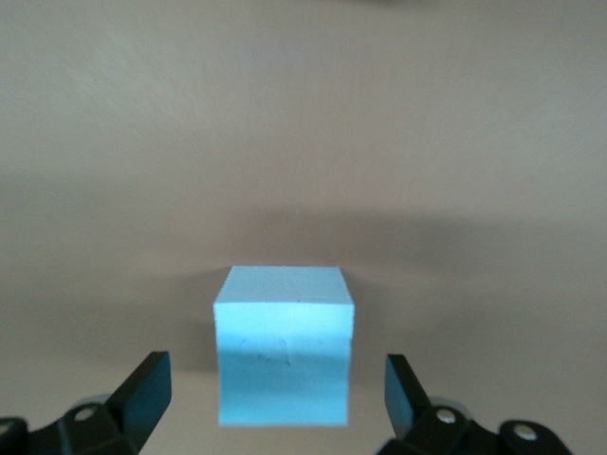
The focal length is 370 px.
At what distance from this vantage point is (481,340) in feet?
0.755

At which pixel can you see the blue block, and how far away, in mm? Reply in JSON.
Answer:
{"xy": [284, 356], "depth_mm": 163}

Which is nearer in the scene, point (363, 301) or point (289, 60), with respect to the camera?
point (289, 60)

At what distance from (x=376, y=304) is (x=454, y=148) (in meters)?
0.102

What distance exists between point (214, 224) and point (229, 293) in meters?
0.053

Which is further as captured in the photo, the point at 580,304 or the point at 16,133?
the point at 580,304

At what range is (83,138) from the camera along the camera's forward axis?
0.644ft

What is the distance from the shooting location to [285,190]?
207 millimetres

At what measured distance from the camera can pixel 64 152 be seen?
197 mm

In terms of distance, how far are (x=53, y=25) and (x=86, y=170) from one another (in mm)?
74

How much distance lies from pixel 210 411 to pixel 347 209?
154 millimetres

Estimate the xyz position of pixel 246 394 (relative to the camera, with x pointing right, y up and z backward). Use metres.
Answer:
(-0.027, -0.075, -0.166)

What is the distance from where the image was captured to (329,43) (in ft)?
0.635

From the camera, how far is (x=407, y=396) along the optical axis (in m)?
0.117

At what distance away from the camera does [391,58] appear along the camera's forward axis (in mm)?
196

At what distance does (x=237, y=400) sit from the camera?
0.166 metres

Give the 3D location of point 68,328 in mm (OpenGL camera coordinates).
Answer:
(-141, -59, -216)
